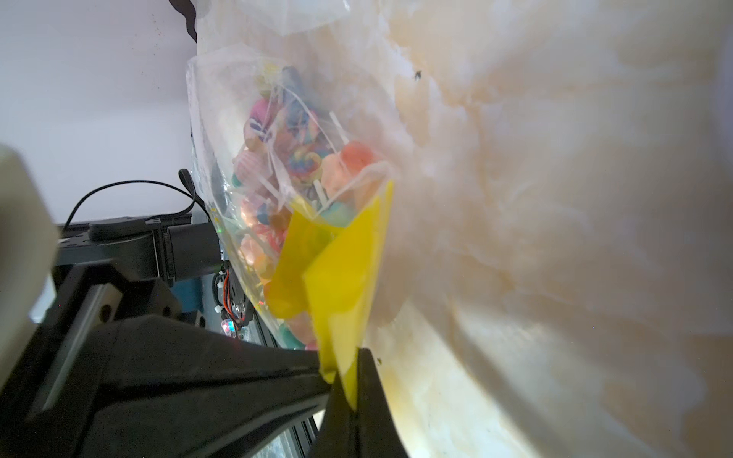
Query: Work out how far the spot at pixel (567, 201) is from the camera's viewpoint. Answer in cm.
Result: 6.7
Query: dist the spot at pixel (567, 201) to the spot at pixel (122, 423) (cm)?
Result: 13.5
Query: The spot at pixel (80, 311) from the spot at pixel (283, 362), distance (cm)?
Result: 7.8
Query: Give the depth of the spot at pixel (501, 166) relative to the camera. Answer in cm.
Result: 7.8
